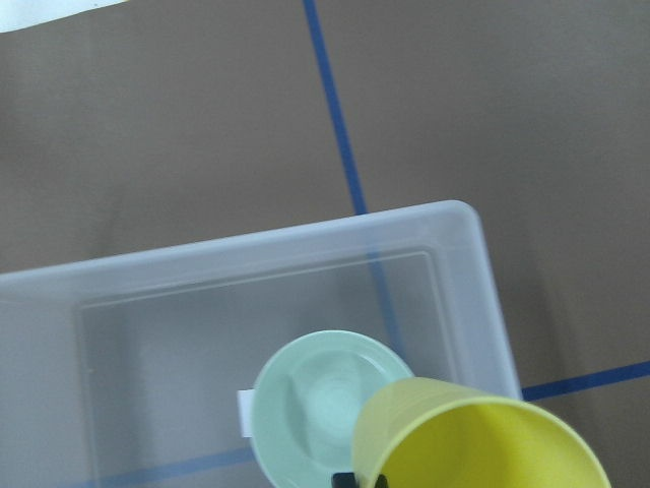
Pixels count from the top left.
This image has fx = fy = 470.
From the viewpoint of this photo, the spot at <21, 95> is 415 mm away.
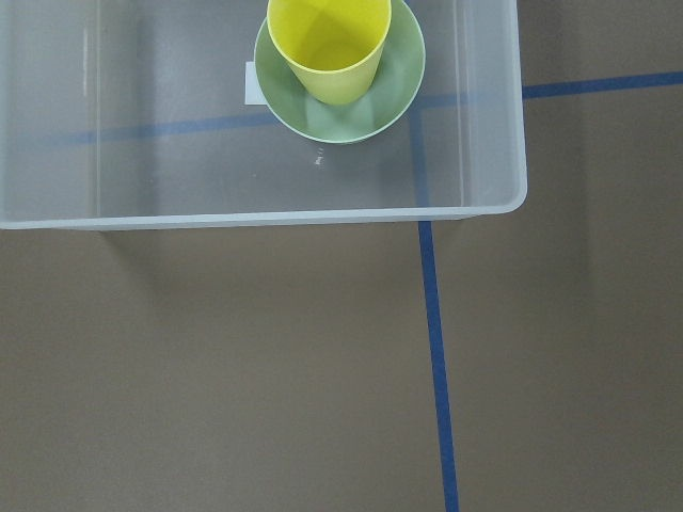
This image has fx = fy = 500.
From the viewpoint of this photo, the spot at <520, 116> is 288 mm away.
